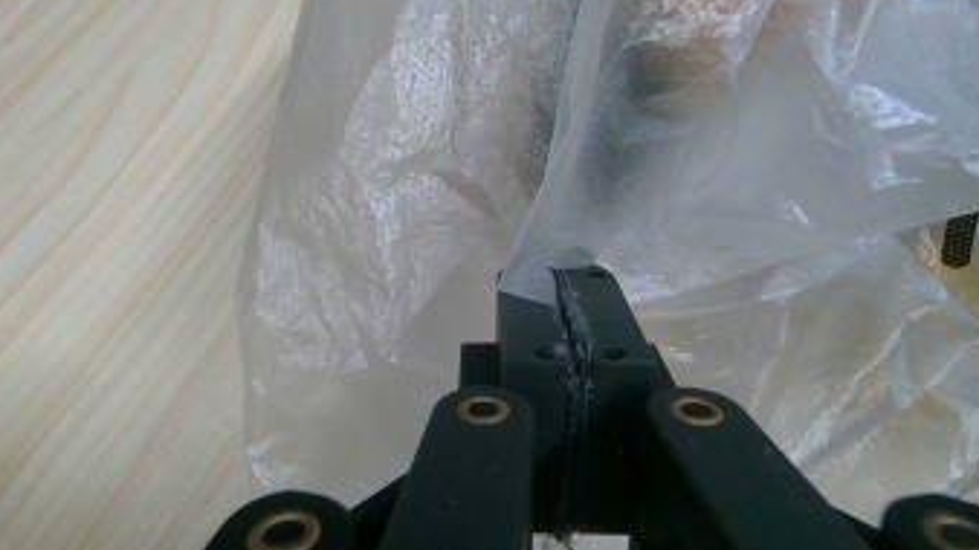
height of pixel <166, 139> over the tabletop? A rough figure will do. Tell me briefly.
It's 0.00 m up.
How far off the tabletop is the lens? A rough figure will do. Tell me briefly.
It's 0.20 m up.
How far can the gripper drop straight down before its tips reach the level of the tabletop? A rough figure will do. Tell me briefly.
The drop is 0.09 m.
